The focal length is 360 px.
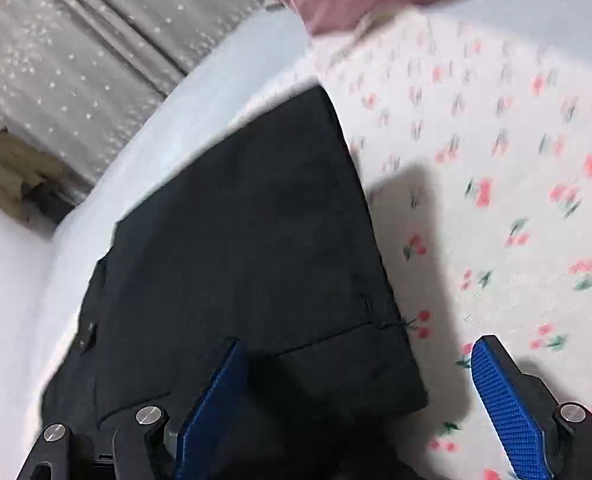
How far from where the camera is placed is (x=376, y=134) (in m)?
0.273

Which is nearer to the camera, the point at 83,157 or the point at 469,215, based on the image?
the point at 469,215

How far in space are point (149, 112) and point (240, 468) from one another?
2.009 metres

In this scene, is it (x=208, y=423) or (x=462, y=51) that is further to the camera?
(x=462, y=51)

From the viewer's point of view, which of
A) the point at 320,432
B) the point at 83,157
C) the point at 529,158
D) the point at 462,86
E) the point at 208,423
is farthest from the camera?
the point at 83,157

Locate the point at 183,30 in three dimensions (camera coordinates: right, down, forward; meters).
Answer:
(-0.631, -1.073, 1.596)

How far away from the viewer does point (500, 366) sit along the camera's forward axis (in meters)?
0.088

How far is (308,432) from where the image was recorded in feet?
0.401

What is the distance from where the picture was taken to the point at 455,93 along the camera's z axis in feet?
0.777

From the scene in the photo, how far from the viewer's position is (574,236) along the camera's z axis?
13.6cm

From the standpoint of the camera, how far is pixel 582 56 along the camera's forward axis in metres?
0.171

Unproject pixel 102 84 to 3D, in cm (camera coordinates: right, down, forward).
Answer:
(-109.2, -82.2, 163.4)

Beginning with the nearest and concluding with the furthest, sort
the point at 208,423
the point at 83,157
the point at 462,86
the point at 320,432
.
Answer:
1. the point at 208,423
2. the point at 320,432
3. the point at 462,86
4. the point at 83,157

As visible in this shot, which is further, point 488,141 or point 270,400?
point 488,141

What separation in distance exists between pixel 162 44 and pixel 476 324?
198.0cm

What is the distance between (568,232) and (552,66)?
5.46 inches

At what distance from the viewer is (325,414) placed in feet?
0.401

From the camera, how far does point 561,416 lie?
0.060m

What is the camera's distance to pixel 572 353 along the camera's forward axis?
4.53 inches

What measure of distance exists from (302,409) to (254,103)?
47.3 centimetres

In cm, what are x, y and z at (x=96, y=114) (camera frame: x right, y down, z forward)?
(-114.5, -67.8, 171.5)

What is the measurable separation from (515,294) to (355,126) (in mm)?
202

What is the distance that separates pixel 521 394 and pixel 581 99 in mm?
196
